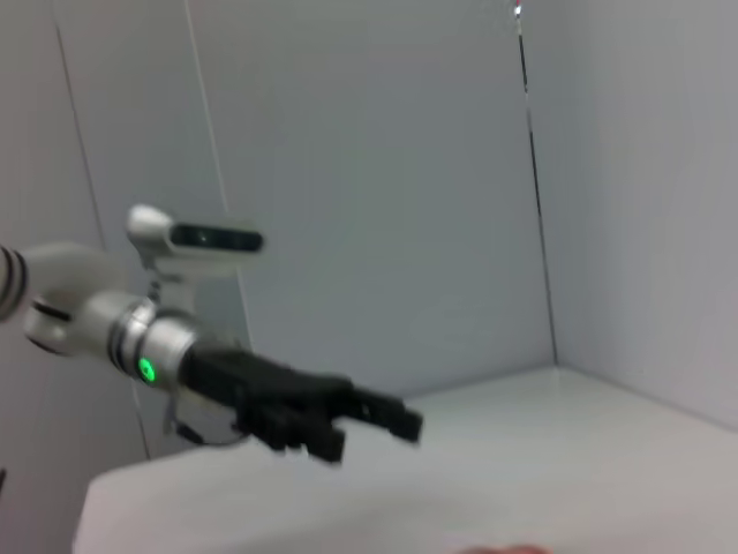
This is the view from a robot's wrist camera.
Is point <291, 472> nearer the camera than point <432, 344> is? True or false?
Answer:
true
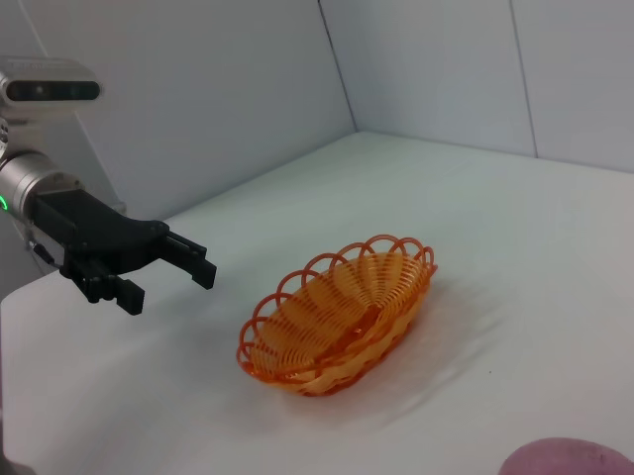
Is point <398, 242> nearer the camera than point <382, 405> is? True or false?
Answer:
false
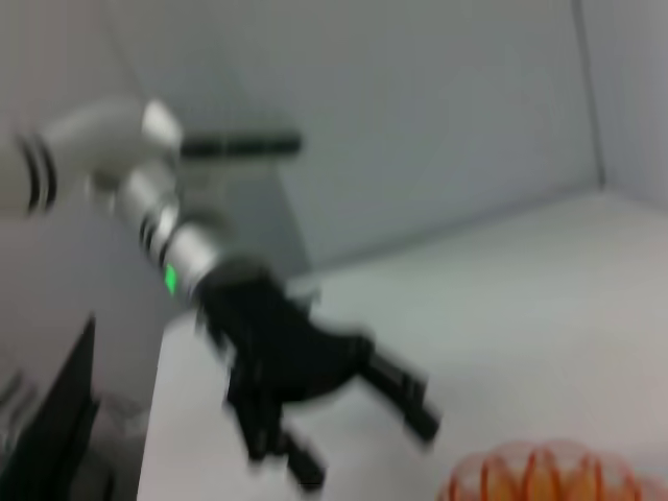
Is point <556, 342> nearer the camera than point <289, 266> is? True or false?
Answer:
true
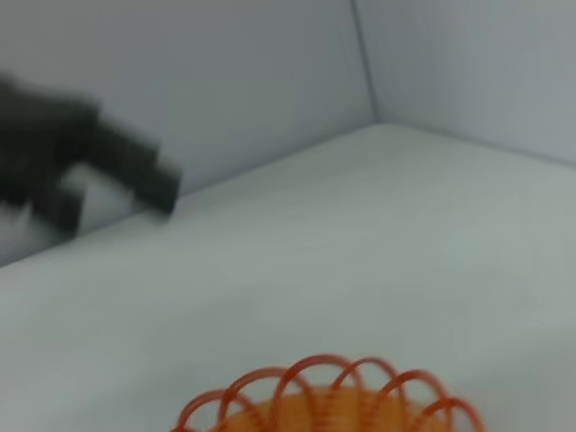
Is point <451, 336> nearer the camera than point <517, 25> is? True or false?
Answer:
true
